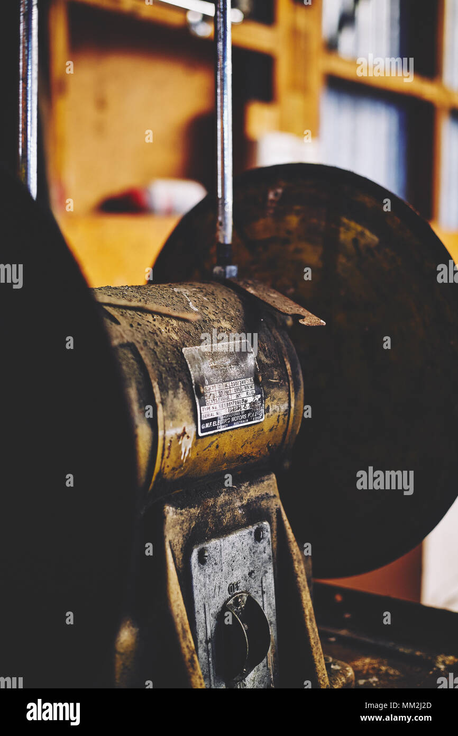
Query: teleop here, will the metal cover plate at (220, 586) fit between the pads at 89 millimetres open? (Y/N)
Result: Y.
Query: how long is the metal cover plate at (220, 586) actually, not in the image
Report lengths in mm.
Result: 130 millimetres.
